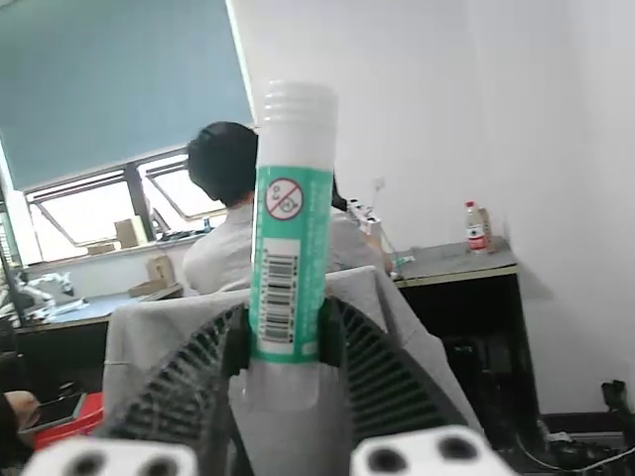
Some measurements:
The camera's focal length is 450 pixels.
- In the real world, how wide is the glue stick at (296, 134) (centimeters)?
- It measures about 2.1 centimeters.
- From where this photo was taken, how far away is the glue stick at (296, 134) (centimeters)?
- 12.0 centimeters.
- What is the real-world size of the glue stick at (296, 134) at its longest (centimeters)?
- About 9.2 centimeters, I think.
